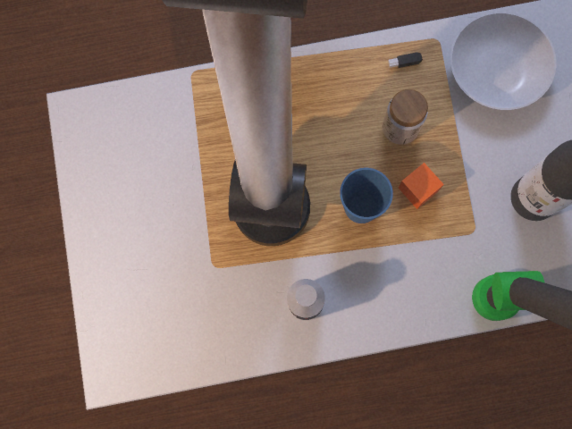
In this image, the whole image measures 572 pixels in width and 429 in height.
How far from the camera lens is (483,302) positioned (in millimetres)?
1058

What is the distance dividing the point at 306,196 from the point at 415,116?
20.5 cm

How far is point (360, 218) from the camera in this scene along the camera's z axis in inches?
40.53

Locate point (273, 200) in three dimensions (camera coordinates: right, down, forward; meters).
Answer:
(-0.016, -0.019, 0.949)

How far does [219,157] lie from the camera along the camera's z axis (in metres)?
1.15

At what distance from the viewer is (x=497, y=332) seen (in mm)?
1675

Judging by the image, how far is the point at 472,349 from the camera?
1668 millimetres

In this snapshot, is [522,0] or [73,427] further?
[522,0]

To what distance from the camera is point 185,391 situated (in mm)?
1666

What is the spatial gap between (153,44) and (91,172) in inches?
31.30

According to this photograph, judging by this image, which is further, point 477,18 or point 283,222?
point 477,18

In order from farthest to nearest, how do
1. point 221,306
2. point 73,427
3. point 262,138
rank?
point 73,427, point 221,306, point 262,138

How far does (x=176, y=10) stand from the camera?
1867 mm

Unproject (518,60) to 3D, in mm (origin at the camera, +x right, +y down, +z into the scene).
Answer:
(387, -256, 1167)

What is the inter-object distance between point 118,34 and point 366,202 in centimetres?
103.6

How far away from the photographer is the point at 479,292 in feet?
3.48

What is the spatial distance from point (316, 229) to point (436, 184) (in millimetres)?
200
